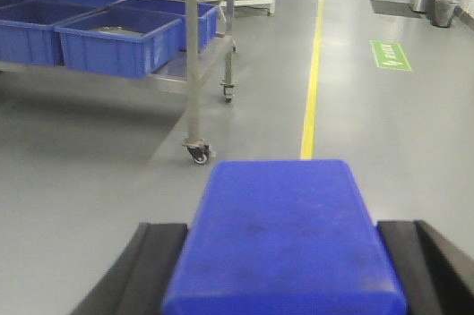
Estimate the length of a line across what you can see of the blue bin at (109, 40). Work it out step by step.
Physical span ≈ 46.1 cm
Edges: (60, 35), (177, 49)
Apparent span = √((177 - 60)² + (49 - 35)²) = 118 px
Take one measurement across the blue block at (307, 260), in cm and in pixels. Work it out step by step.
Physical span ≈ 4.2 cm
Edges: (178, 260), (390, 260)
Apparent span = 390 - 178 = 212 px
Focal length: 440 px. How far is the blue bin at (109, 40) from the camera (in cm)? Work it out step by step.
Depth = focal length × physical span / apparent span = 440 × 46.1 / 118 = 171.9 cm
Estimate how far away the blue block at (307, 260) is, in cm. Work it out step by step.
Depth = focal length × physical span / apparent span = 440 × 4.2 / 212 = 8.7 cm
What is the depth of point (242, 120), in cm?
243.3
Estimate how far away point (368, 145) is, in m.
2.290
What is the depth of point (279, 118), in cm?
246.9
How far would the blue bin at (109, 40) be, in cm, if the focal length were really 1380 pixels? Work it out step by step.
Depth = focal length × physical span / apparent span = 1380 × 46.1 / 118 = 539.1 cm
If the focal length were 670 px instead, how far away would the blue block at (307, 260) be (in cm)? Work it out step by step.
Depth = focal length × physical span / apparent span = 670 × 4.2 / 212 = 13.3 cm
